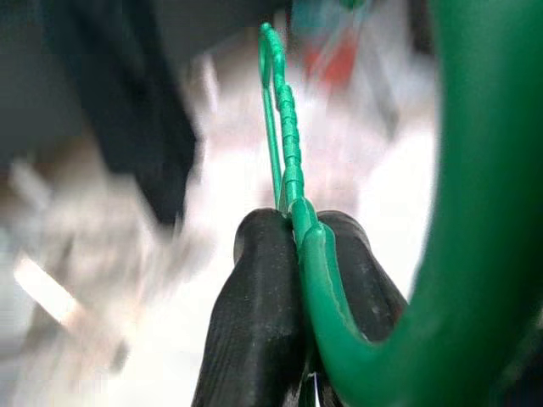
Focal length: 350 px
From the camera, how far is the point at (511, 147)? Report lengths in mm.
48 mm
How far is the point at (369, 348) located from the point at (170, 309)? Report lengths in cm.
91.7 cm
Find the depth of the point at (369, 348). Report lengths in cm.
6.9 cm
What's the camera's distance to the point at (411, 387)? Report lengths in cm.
6.0 cm
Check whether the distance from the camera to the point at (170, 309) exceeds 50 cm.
Yes
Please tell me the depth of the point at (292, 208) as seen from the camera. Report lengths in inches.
3.5 in
